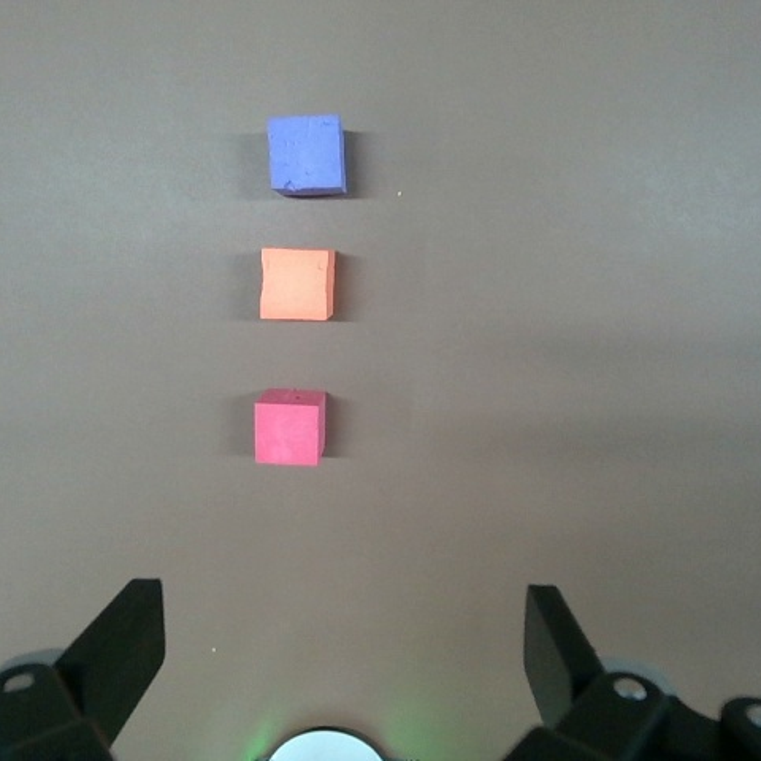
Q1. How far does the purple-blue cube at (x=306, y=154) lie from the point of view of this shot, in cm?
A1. 52.2 cm

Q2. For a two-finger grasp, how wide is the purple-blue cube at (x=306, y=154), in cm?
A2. 6.5 cm

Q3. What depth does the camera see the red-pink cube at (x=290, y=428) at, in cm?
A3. 57.2 cm

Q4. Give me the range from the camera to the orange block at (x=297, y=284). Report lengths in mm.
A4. 543 mm

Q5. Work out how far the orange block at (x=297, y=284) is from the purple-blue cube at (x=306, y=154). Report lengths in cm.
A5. 11.0 cm

